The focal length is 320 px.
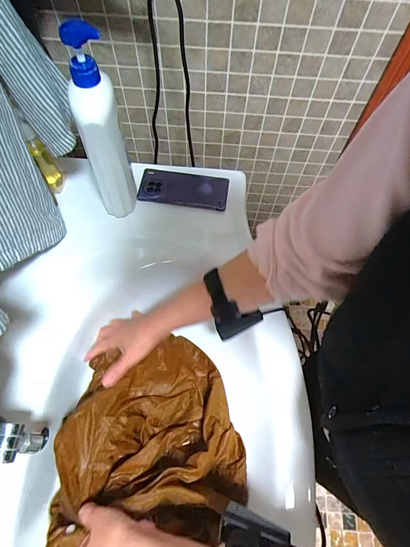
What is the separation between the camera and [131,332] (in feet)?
1.641

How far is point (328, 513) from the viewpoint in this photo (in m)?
1.151

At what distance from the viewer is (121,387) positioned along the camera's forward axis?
48.6 cm

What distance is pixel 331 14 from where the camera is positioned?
51.3 centimetres

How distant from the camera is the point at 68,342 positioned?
0.541 metres

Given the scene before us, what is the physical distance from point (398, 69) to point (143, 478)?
768mm

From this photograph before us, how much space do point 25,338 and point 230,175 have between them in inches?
18.31

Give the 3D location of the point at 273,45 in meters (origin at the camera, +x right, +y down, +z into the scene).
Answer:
(0.117, -0.388, 0.549)

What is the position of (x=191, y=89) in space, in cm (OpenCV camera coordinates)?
(-2.7, -35.9, 63.2)

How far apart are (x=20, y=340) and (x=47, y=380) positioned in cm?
7.4

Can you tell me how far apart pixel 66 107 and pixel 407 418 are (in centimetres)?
54.3

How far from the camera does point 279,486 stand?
429mm

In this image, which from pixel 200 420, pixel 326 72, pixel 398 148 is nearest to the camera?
pixel 398 148

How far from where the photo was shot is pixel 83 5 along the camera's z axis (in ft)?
1.727

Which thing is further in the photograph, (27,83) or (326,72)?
(326,72)

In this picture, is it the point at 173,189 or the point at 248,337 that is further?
the point at 173,189

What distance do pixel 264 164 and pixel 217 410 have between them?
0.580m

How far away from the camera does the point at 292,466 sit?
43.2 centimetres

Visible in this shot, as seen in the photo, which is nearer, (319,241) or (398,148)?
(398,148)

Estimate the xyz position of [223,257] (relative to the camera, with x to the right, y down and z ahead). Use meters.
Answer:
(0.034, -0.030, 0.589)

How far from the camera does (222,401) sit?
20.02 inches

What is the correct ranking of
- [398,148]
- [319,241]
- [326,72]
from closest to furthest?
[398,148] < [319,241] < [326,72]

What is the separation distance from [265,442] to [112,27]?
71.6 centimetres
